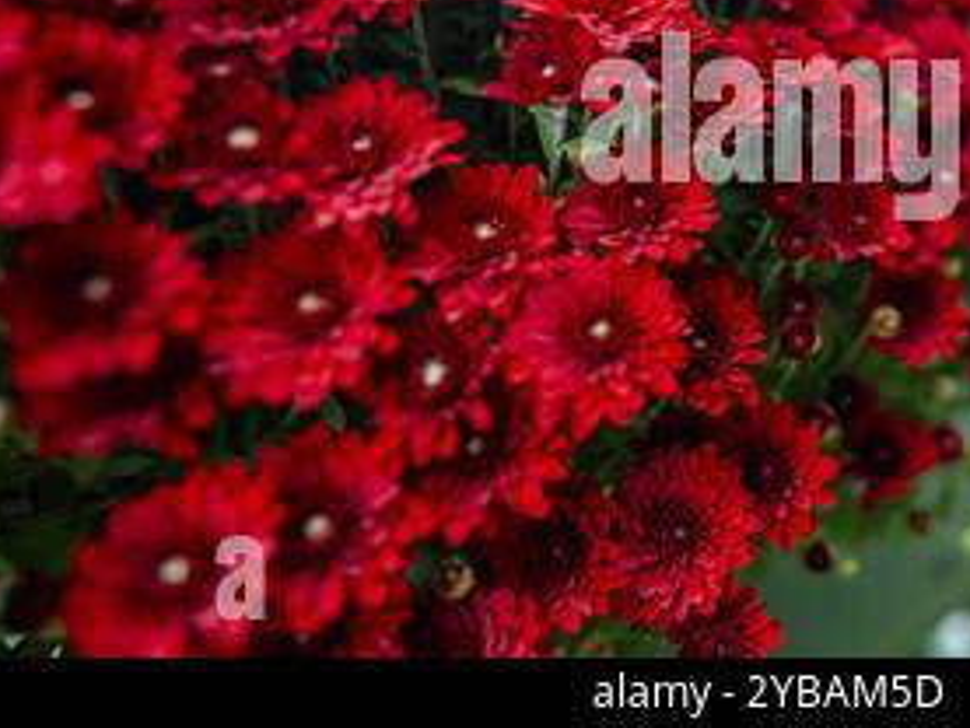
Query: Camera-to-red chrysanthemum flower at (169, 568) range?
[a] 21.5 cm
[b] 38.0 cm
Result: b
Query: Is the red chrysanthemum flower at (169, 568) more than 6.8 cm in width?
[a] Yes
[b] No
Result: b
